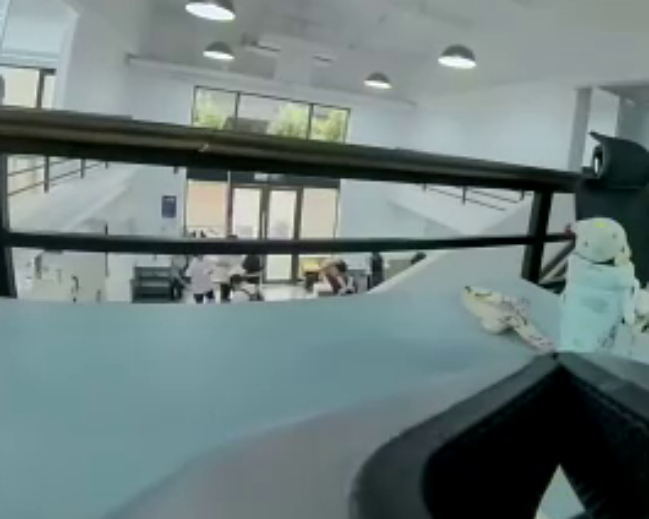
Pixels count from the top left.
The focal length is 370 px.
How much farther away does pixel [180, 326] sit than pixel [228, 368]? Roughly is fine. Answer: Around 3 in deeper.
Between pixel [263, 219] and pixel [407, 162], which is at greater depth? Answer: The more distant is pixel [263, 219].
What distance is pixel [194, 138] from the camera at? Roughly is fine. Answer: 29 in from the camera.
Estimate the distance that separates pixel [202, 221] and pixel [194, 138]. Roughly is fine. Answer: 271 in or so.
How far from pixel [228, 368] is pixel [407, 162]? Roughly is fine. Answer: That's roughly 24 in.
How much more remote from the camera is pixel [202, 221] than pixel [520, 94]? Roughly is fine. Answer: 110 in, approximately.
